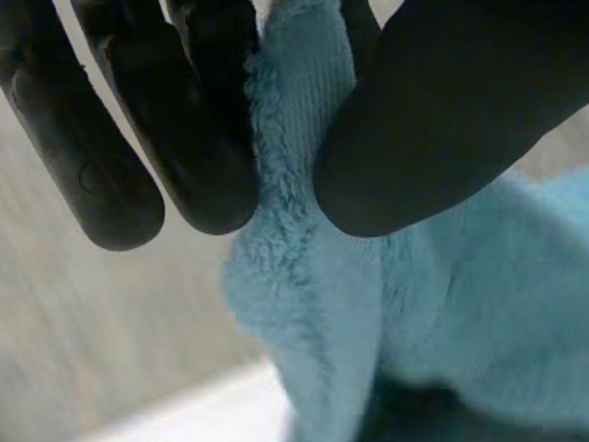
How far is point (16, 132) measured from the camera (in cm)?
53.9

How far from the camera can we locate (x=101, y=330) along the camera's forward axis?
55.9cm

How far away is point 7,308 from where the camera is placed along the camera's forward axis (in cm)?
54.9

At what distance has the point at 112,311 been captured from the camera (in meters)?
0.56

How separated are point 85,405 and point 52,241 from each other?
15.3cm

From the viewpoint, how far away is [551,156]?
593mm

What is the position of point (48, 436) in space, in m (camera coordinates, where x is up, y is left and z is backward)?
(-0.196, 0.223, -0.560)

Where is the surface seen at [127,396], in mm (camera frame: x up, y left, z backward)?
(-160, 152, -565)

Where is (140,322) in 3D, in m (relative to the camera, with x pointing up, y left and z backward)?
(-0.092, 0.139, -0.562)

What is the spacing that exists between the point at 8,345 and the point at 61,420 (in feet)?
0.27

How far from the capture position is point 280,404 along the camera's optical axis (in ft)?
1.50

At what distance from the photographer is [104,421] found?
565 millimetres

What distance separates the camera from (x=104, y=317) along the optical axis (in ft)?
1.83

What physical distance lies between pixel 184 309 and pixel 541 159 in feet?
1.18

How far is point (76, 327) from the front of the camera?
557mm
